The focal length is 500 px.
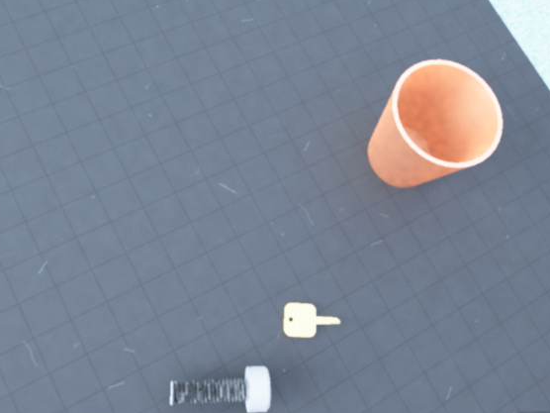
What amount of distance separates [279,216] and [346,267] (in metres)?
0.068

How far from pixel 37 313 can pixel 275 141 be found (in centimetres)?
22.5

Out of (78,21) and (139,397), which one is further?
(78,21)

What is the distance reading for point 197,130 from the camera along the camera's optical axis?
0.411 m

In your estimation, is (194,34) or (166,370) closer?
(166,370)

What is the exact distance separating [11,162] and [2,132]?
26 millimetres

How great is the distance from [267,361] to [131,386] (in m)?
0.099

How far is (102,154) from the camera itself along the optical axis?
1.281 ft

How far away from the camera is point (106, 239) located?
14.66 inches

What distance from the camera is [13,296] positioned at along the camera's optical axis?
34.9cm

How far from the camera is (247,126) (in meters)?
0.420

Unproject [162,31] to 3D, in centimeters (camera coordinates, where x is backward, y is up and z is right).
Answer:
(-43.1, 15.1, -9.7)

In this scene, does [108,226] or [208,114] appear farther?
[208,114]

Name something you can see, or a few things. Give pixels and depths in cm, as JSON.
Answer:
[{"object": "bolt", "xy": [229, 390], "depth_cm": 33.8}, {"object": "key", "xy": [303, 320], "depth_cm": 37.9}, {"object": "cup", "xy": [434, 124], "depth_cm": 42.6}]

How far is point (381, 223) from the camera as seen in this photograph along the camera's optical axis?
16.43 inches

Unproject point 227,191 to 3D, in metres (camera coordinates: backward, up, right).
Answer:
(-0.400, 0.012, -0.039)

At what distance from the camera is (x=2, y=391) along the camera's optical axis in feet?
1.086

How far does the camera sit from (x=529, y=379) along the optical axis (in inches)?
15.82
